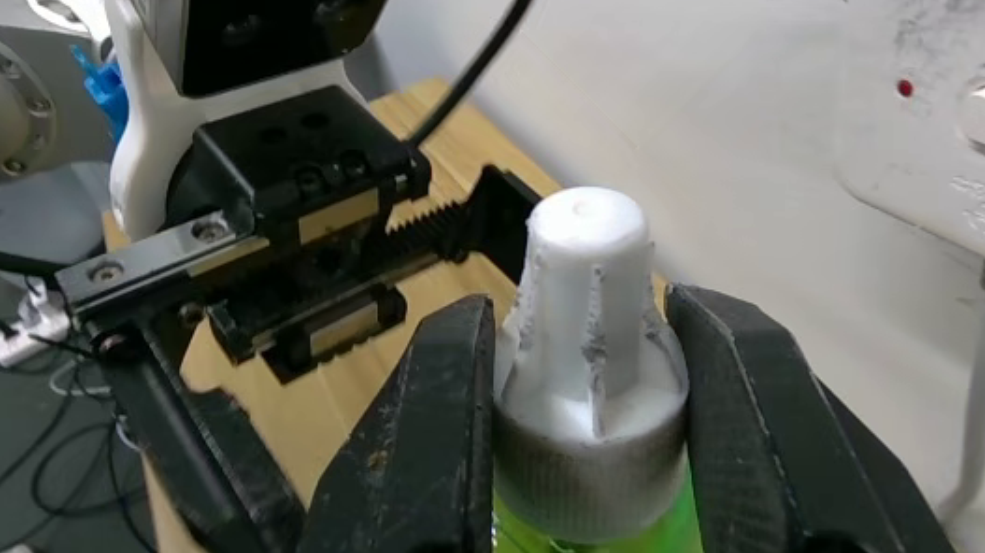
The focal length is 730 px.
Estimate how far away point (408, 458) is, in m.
0.067
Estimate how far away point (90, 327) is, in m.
0.128
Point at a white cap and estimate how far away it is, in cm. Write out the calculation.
Location: (587, 355)
Edges: (590, 189), (590, 542)
Size in the image = 542 - 189 = 353 px
True size ≈ 4.4 cm
Depth = focal length · true size / size in the image = 730 · 4.4 / 353 = 9.1 cm
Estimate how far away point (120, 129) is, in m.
0.165
